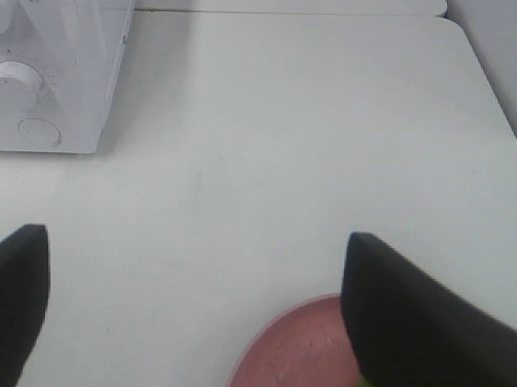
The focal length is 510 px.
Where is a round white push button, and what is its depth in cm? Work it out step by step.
Location: (38, 131)
Edges: (18, 129), (60, 134)
Size in the image = √((60 - 18)² + (134 - 129)²) = 42 px
Actual size ≈ 3.6 cm
Depth = focal length × actual size / size in the image = 510 × 3.6 / 42 = 43.7 cm
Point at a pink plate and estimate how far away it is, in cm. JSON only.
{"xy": [301, 355], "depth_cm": 35.9}
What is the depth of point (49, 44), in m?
0.378
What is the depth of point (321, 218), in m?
0.440
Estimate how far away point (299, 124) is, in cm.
51.2
